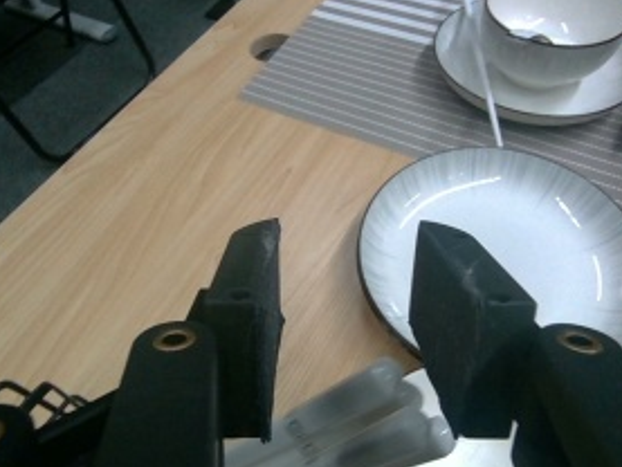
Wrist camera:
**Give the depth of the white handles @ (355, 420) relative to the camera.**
0.110 m

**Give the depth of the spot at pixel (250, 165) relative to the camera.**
0.426 m

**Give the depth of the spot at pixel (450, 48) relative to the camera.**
0.471 m

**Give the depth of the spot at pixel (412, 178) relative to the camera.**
0.360 m

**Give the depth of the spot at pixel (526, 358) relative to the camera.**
0.075 m

